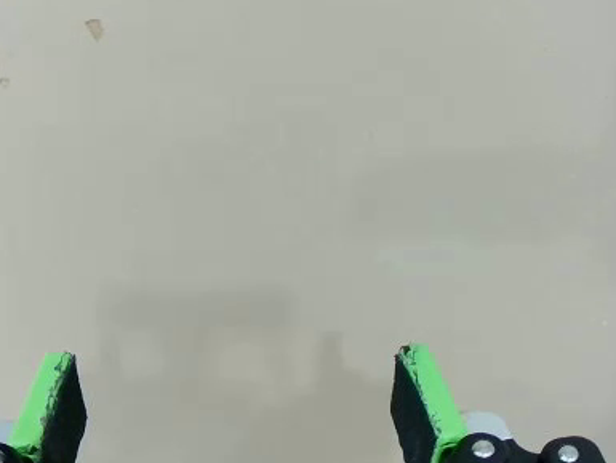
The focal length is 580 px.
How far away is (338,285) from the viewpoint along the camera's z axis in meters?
0.25

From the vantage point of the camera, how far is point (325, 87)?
251 millimetres

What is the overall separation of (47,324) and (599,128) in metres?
0.27

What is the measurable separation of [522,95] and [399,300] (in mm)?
109

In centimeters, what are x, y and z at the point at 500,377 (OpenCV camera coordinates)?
(8.6, 6.5, 24.5)

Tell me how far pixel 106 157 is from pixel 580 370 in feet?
0.79

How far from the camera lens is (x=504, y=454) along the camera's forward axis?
0.319 feet

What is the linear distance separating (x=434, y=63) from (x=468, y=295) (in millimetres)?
104

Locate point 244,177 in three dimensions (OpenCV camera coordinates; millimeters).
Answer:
(-28, -23, 250)

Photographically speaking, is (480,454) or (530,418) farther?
(530,418)

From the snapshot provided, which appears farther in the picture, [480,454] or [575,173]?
[575,173]

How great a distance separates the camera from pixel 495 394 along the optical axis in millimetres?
245

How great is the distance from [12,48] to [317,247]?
0.18 metres

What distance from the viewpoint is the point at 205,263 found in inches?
9.76

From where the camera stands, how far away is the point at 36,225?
0.818 ft

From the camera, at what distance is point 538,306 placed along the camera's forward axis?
24.7 cm

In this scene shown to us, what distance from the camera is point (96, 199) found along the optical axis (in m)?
0.25

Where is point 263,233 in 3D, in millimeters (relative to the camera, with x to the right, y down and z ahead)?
(-19, 1, 249)

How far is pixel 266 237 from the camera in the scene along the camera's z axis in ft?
0.81
